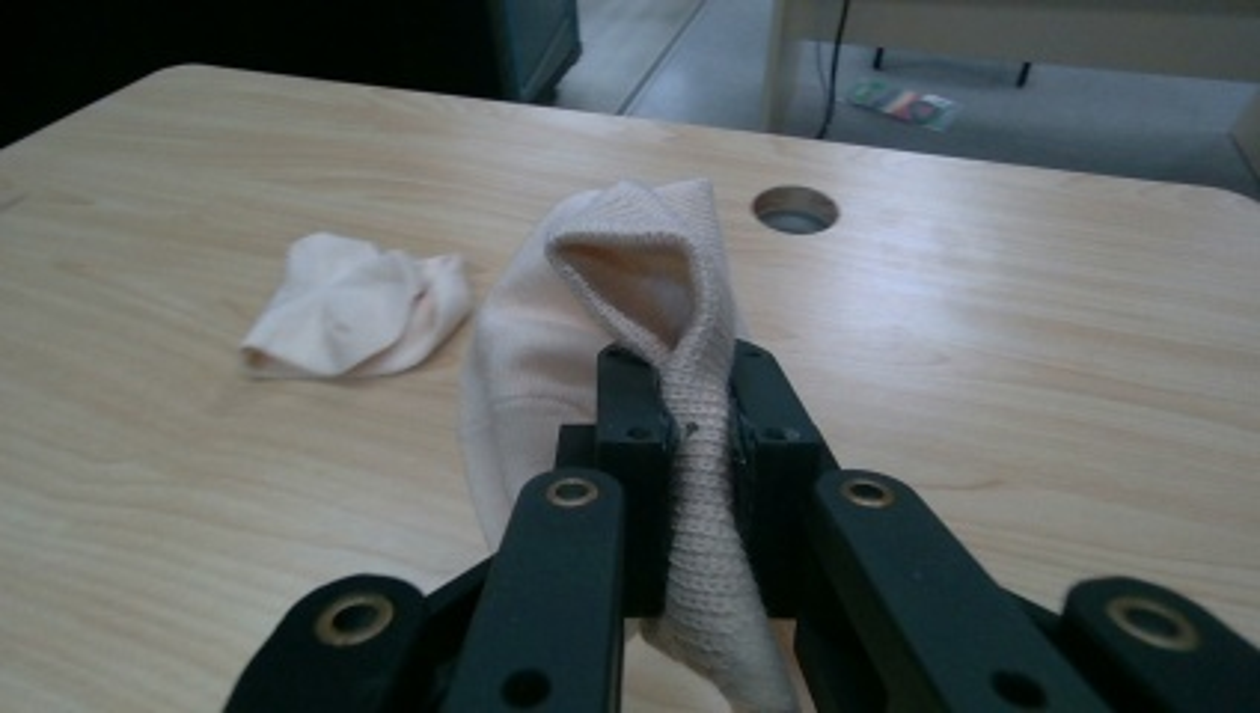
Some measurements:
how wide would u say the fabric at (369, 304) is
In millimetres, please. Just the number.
98
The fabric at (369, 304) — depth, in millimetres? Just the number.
304
